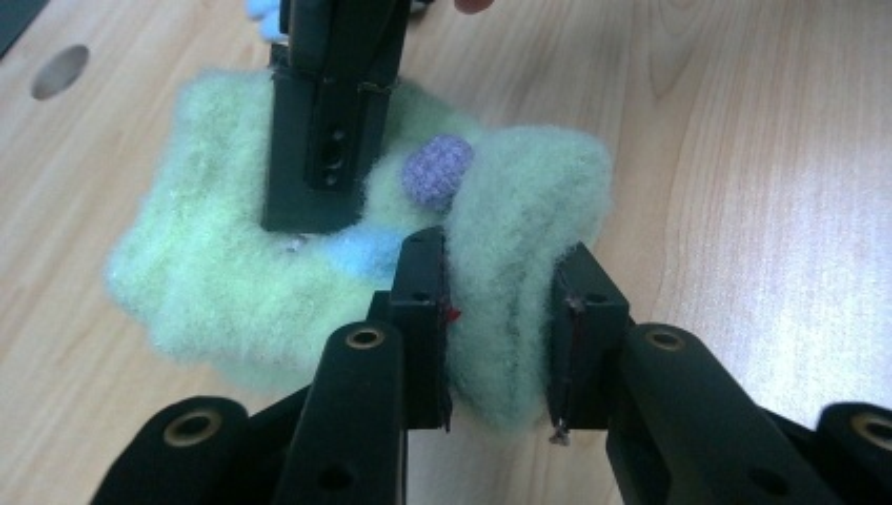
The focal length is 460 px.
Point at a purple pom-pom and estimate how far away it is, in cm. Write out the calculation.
Pixel: (438, 163)
Edges: (419, 203), (451, 135)
Span in the image = sqrt((451 - 419)**2 + (203 - 135)**2) = 75 px
Physical span ~ 1.6 cm
Depth = focal length * physical span / span in the image = 460 * 1.6 / 75 = 9.8 cm
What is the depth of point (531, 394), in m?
0.09
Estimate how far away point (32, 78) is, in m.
0.33
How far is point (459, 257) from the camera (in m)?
0.09
